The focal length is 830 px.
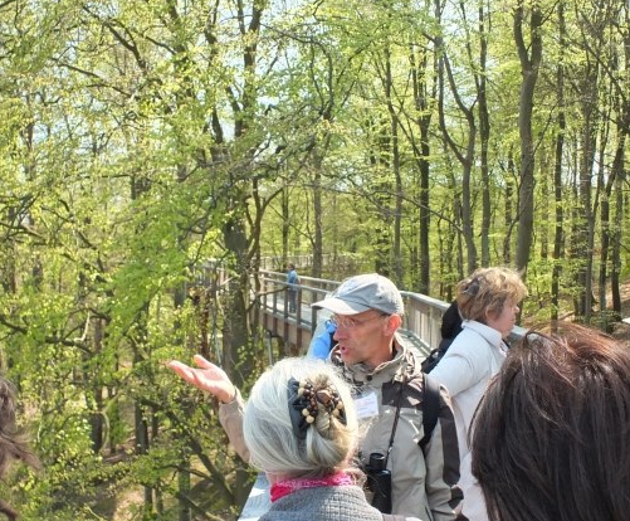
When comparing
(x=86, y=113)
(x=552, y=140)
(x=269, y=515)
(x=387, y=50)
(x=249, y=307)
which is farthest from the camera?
(x=552, y=140)

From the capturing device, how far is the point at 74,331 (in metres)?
13.2

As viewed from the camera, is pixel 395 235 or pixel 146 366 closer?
pixel 146 366

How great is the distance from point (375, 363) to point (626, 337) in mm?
18754

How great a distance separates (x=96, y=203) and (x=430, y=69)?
13461mm

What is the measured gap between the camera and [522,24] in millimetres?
17719

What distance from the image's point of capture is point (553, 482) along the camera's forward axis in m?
1.30

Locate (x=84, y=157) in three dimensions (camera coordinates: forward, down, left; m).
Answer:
(10.99, -1.38, 3.10)

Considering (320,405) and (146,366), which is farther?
(146,366)

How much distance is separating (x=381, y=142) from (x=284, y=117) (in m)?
13.6

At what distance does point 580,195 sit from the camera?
22532mm

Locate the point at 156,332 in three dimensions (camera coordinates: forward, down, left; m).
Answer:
(12.52, 1.11, 2.43)

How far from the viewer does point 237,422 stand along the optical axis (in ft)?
8.80

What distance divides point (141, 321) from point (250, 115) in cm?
334

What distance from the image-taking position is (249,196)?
12.0 metres

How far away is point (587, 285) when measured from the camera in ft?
66.4

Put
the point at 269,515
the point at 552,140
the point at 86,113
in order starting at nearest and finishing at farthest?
the point at 269,515 < the point at 86,113 < the point at 552,140

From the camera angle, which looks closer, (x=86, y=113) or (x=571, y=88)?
(x=86, y=113)

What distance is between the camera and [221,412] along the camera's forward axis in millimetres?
2702

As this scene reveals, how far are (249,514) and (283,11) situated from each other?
11111 mm

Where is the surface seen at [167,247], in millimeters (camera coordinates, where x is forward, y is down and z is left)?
(10541, -170, 1893)

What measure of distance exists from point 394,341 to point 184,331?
998 centimetres

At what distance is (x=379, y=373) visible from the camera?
289cm
